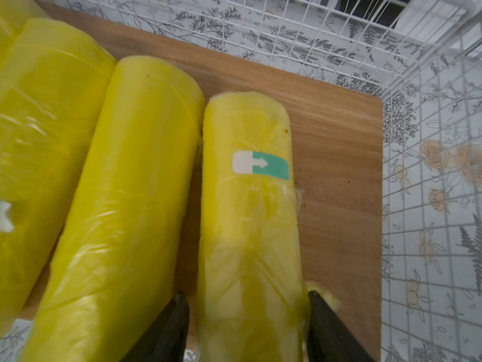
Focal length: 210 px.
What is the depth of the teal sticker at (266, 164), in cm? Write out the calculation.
Physical size ~ 2.7 cm
Edges: (232, 160), (289, 168)
Size in the image = sqrt((289 - 232)**2 + (168 - 160)**2) = 58 px
Depth = focal length * physical size / size in the image = 210 * 2.7 / 58 = 9.8 cm
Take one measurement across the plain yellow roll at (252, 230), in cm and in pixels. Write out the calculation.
Physical size ~ 4.3 cm
Edges: (200, 230), (297, 230)
Size in the image = 297 - 200 = 97 px
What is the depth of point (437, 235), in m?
0.164
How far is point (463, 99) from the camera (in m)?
0.205
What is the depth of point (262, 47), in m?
0.185
